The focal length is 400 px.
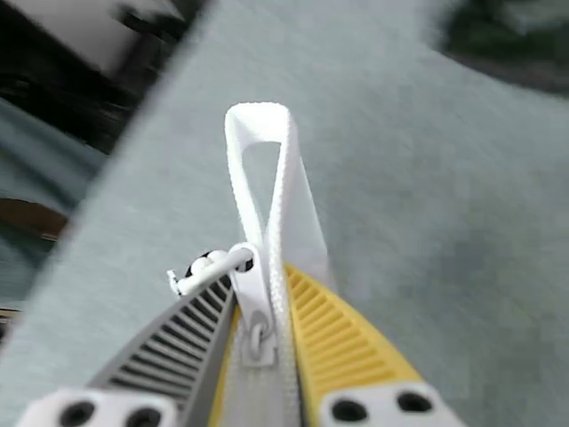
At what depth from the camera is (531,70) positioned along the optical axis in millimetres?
327

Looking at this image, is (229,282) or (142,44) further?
(142,44)

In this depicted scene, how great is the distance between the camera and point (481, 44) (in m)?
0.35

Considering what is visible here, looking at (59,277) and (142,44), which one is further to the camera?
(142,44)

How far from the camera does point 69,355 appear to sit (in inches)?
17.68

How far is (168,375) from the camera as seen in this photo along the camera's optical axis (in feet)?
0.32

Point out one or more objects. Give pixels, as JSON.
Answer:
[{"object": "small pale fitting", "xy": [203, 272]}]

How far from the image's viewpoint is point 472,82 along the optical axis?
34.6 centimetres

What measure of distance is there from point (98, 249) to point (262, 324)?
1.334ft

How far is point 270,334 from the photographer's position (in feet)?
0.44

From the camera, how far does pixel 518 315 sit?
277mm

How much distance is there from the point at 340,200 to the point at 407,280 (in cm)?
9.1

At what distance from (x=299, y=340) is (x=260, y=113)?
103 millimetres

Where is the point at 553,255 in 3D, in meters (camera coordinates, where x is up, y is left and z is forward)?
(-0.032, -0.192, 0.279)

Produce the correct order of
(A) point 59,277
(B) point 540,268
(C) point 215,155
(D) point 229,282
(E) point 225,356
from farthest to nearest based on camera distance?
1. (A) point 59,277
2. (C) point 215,155
3. (B) point 540,268
4. (D) point 229,282
5. (E) point 225,356

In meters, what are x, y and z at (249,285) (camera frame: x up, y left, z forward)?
(-0.026, 0.009, 0.140)

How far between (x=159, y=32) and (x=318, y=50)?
4.620ft

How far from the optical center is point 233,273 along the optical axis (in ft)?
0.47
